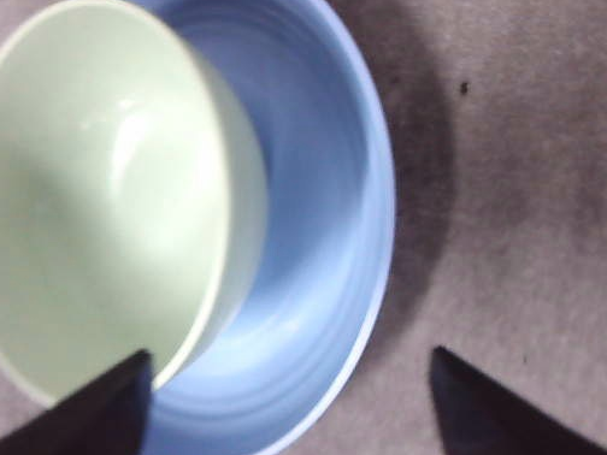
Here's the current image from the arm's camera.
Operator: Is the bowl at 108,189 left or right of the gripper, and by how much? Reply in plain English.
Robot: About 3.2 inches left.
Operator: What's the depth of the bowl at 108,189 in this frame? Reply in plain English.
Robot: It's 9.7 inches away.
